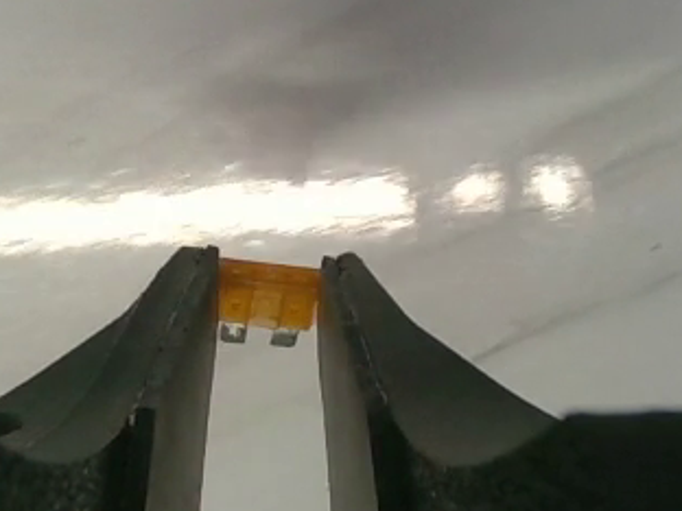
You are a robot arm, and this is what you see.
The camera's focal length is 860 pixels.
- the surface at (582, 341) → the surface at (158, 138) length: 4.2 in.
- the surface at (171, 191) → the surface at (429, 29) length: 2.6 in.
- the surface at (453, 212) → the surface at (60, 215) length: 3.4 in.
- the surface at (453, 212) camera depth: 7.3 in.
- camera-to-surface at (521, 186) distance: 7.2 in.
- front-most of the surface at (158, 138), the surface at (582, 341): The surface at (158, 138).
